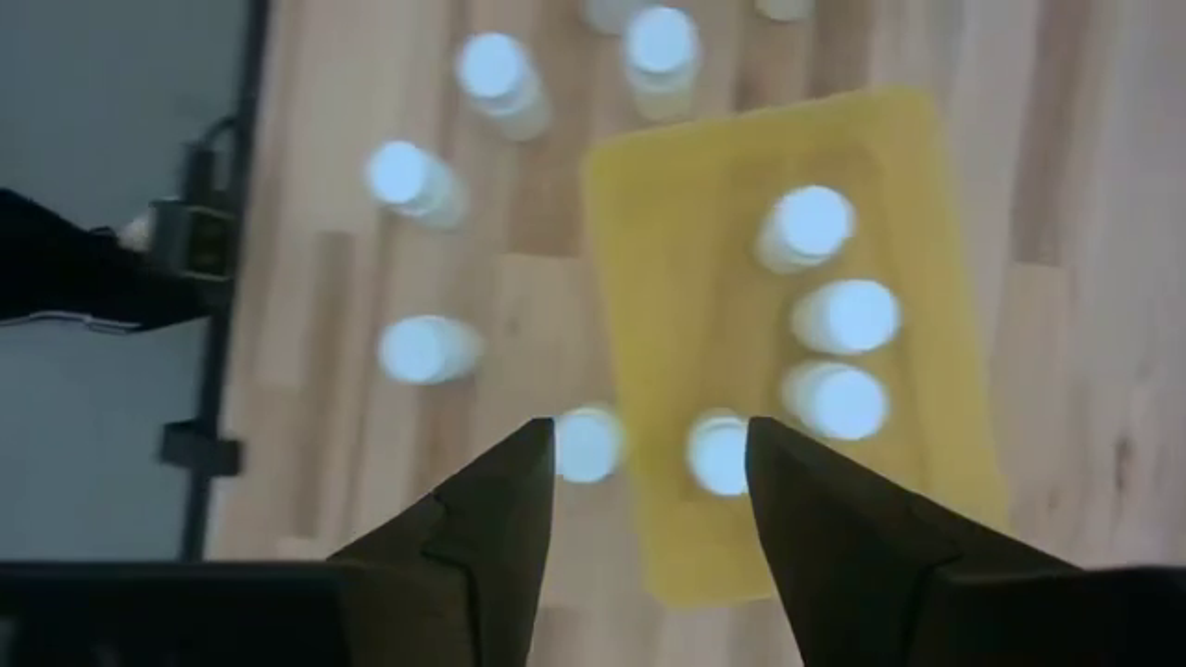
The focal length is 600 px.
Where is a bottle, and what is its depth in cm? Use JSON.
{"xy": [501, 84], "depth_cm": 32.5}
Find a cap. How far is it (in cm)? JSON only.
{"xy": [660, 30], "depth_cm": 31.7}
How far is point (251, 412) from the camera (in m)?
0.41
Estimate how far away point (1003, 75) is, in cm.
36.3
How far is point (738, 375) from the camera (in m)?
0.38
